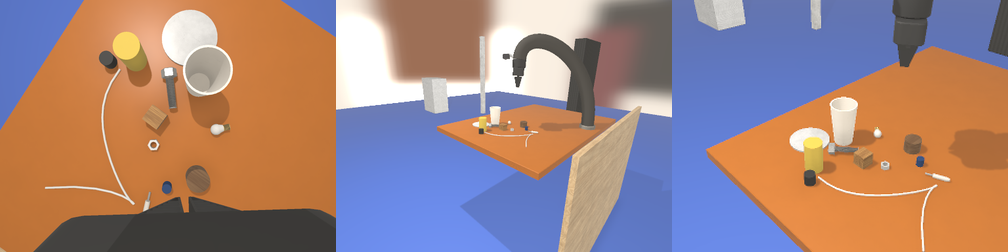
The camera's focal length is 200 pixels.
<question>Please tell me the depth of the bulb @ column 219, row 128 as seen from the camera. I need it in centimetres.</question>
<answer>Roughly 35.8 cm.</answer>
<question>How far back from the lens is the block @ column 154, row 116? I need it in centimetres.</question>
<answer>34.9 cm from the camera.</answer>
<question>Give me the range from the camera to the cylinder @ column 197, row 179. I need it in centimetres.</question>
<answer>About 34.9 cm from the camera.</answer>
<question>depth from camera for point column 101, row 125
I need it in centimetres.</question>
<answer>Approximately 38.7 cm.</answer>
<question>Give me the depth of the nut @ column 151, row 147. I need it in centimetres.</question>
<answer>The nut @ column 151, row 147 sits about 37.6 cm away.</answer>
